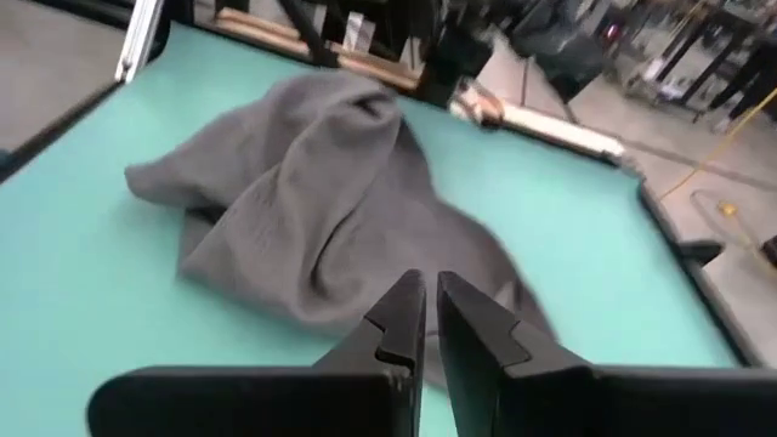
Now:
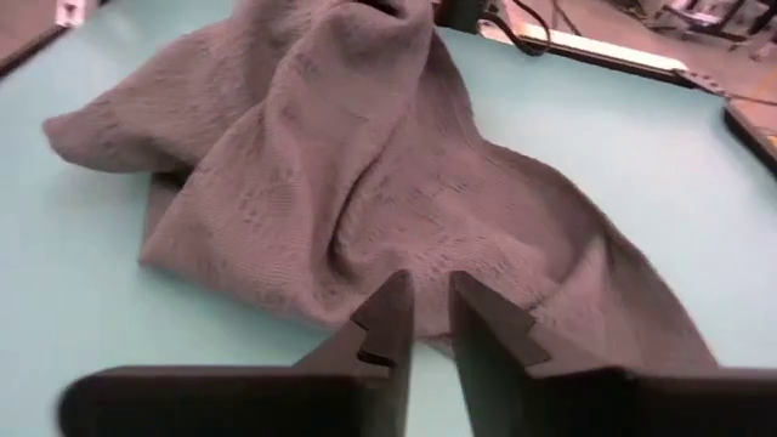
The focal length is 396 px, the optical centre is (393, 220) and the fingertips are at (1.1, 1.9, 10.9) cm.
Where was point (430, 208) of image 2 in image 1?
[389, 249]
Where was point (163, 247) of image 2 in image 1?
[197, 264]
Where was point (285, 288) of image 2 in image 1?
[281, 300]
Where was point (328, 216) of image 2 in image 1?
[314, 251]
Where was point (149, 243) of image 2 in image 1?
[187, 260]
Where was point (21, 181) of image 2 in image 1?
[95, 206]
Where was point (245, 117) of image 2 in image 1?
[264, 177]
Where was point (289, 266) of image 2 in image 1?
[285, 284]
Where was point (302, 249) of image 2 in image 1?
[295, 273]
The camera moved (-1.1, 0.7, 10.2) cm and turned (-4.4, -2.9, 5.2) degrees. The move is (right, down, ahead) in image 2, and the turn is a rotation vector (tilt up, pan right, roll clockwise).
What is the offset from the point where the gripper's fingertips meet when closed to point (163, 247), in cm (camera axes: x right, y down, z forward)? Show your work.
Same point in image 1: (197, 264)
Lens distortion: small
Without the rotation = (197, 264) rotated by (4.4, 2.9, -5.2) degrees = (226, 249)
Shift in x = 226 - 163 = 63 px
Pixels from centre = 226 - 393 = -167 px
Depth = (focal length * move right - pixels from centre * move ahead) / shift = (396 * (-1.1) - (-167) * 10.2) / 63 = (-435.6 - (-1703.4)) / 63 = 1267.8 / 63 = 20.1 cm
Right of the camera ~ -11.9 cm
Down from the camera ~ 1.4 cm
From the fingertips = (right, down, depth) - fingertips = (-11.9, 1.4, 20.1) - (1.1, 1.9, 10.9) = (-13.0, -0.5, 9.2) cm
Between the fingers? no
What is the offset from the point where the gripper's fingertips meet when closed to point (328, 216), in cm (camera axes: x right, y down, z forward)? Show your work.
Same point in image 1: (314, 251)
Lens distortion: small, but the parallax is too slight for a reliable depth
Depth by eye ~ 21.4 cm
Right of the camera = (x - centre x) * depth / focal length = (328 - 393) * 21.4 / 396 = -3.5 cm
Down from the camera = (y - centre y) * depth / focal length = (216 - 220) * 21.4 / 396 = -0.2 cm
From the fingertips = (right, down, depth) - fingertips = (-3.5, -0.2, 21.4) - (1.1, 1.9, 10.9) = (-4.6, -2.1, 10.5) cm
Between the fingers? no
